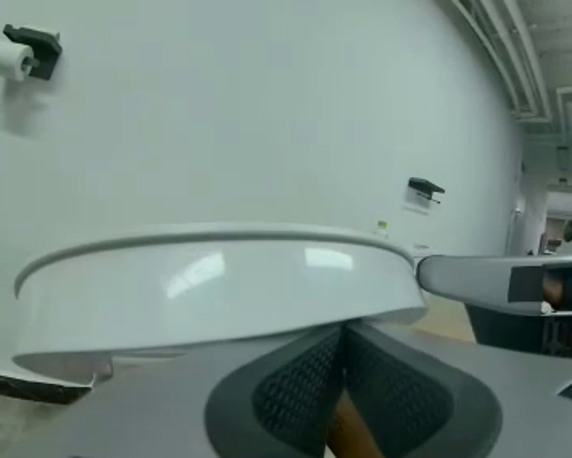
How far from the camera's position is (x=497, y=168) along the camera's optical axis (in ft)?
6.315

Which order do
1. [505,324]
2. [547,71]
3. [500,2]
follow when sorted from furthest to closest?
[547,71] > [500,2] > [505,324]

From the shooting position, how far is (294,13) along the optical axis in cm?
73.6

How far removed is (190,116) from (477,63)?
2.387 m

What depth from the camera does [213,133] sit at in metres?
0.737

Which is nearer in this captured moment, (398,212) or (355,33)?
(355,33)

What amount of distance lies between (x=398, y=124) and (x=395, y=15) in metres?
0.655

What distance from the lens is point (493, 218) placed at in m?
2.084

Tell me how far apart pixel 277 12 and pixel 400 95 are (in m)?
0.759

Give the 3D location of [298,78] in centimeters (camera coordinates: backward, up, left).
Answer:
(-81.8, 56.7, -3.0)

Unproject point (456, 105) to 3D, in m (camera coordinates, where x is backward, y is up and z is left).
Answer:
(-1.356, 0.899, -1.232)

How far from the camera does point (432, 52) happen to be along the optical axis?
3.707 feet

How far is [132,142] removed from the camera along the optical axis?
642mm

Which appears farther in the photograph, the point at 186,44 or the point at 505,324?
the point at 186,44

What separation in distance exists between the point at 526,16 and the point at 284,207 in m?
2.698

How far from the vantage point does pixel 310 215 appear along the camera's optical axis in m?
0.971

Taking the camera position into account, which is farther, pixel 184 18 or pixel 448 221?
pixel 448 221

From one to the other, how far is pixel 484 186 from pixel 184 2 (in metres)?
2.560

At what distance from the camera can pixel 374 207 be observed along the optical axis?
1134mm

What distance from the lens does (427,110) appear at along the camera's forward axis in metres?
1.201

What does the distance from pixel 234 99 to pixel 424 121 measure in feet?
3.682

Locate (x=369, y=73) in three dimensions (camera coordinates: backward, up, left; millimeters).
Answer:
(-956, 735, -373)

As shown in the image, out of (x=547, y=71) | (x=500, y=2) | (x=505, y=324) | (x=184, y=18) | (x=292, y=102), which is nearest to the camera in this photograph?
(x=505, y=324)
